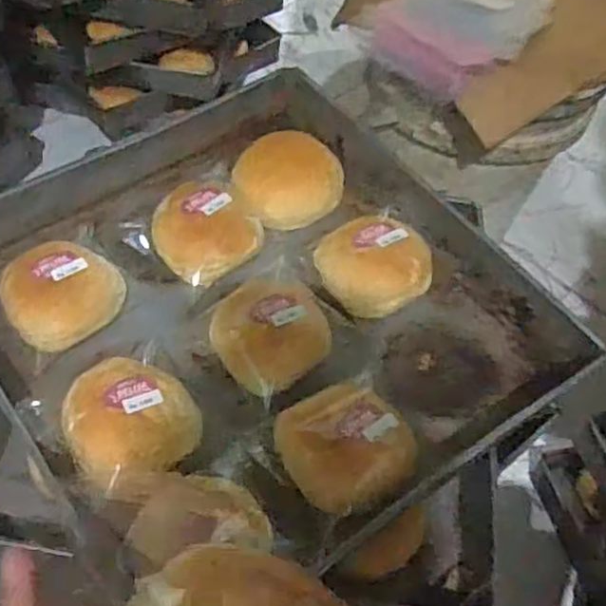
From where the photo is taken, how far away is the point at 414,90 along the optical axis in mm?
850

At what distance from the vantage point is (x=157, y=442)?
49.0 centimetres

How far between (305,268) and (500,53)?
39.0 cm

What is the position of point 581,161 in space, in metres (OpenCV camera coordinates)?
(0.516, -0.261, 1.354)

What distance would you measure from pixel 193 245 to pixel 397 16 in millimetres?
401

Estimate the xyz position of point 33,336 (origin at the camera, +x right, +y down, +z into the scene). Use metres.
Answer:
(-0.212, 0.026, 0.532)

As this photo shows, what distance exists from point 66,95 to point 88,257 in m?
0.68

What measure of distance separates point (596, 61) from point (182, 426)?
660 mm

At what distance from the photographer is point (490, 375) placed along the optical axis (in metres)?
0.60

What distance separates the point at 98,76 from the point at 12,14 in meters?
0.16

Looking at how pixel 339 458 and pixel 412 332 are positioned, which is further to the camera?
pixel 412 332

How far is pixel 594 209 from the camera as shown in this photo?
1.30m

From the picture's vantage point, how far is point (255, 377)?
1.778 feet

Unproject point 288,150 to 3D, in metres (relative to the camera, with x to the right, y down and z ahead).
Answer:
(-0.015, -0.144, 0.665)

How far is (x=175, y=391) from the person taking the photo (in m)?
0.52

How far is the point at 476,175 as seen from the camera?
97.1cm

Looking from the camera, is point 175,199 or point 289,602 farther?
point 175,199

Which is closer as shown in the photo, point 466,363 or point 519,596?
point 466,363

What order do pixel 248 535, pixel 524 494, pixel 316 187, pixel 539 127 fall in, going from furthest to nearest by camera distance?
pixel 524 494 → pixel 539 127 → pixel 316 187 → pixel 248 535

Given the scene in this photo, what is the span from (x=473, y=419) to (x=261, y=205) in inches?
10.38

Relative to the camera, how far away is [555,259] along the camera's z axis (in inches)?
47.57

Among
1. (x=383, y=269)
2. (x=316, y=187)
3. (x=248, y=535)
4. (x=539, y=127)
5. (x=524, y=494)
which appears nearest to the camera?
(x=248, y=535)

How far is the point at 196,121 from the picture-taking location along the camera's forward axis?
2.201 ft
